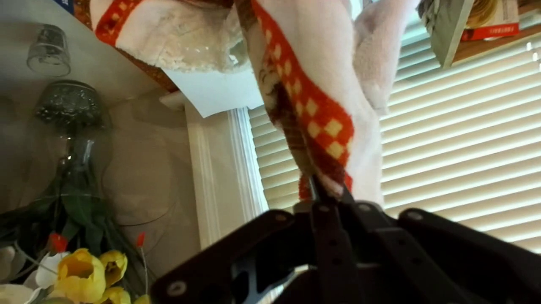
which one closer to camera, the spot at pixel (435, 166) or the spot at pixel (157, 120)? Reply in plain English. In the comparison between the spot at pixel (435, 166) and the spot at pixel (157, 120), the closer to the camera is the spot at pixel (435, 166).
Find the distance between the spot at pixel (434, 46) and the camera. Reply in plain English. The estimated depth of the spot at pixel (434, 46) from the camera is 43.2 centimetres.
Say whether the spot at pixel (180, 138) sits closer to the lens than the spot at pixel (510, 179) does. no
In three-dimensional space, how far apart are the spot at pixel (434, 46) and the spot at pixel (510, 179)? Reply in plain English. From the spot at pixel (434, 46) to the spot at pixel (510, 179) it is 20.4 centimetres.
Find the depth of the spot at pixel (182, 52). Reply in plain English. Seen from the camera, the spot at pixel (182, 52) lies at a depth of 31.1 centimetres.
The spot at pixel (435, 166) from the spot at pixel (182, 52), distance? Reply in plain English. The Euclidean distance from the spot at pixel (435, 166) to the spot at pixel (182, 52) measures 36.1 centimetres.
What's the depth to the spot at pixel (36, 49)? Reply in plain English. The spot at pixel (36, 49) is at a depth of 43.3 centimetres.
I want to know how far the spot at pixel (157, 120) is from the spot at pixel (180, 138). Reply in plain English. From the spot at pixel (157, 120) to the spot at pixel (180, 138) it is 7.0 centimetres.
